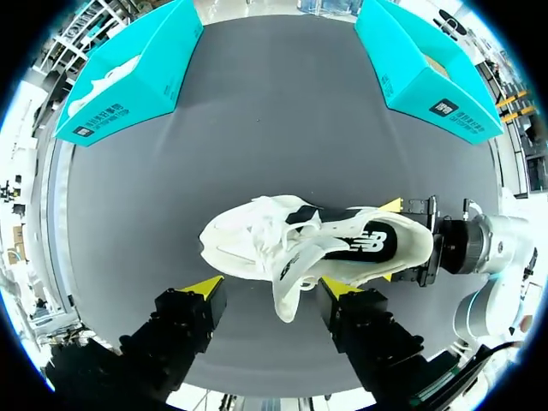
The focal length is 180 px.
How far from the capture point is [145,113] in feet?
0.81

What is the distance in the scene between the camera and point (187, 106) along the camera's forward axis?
26.5 centimetres

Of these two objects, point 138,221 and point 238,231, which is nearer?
point 238,231

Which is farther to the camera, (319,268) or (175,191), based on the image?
(175,191)

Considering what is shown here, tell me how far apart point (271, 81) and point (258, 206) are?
22.4 centimetres

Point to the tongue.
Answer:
(288, 300)

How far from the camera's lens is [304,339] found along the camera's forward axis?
0.26m

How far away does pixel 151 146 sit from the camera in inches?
10.59

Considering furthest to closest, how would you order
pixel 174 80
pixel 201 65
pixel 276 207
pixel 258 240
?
pixel 201 65 > pixel 174 80 > pixel 276 207 > pixel 258 240

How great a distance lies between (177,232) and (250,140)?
0.19 meters

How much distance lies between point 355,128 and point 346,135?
2.5cm

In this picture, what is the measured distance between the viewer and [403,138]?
0.814ft

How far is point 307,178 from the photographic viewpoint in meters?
0.26

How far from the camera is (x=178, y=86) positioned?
0.841 ft

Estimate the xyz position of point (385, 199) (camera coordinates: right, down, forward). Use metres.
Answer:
(0.183, -0.016, 0.252)

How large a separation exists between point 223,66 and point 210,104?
97mm

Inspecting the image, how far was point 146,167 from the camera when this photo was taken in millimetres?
269

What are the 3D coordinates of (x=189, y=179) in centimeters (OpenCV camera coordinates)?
(-13.2, -4.9, 26.5)
